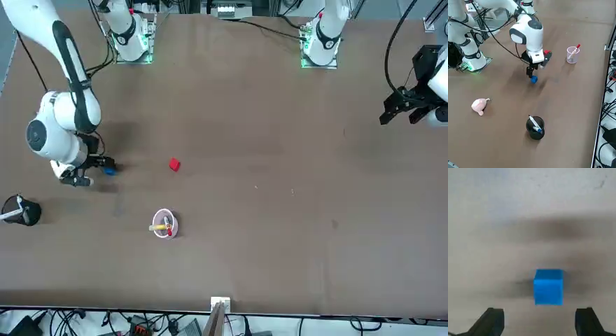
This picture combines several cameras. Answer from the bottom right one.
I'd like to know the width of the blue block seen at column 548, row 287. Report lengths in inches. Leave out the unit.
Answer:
1.4
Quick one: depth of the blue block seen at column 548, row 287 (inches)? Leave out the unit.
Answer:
7.9
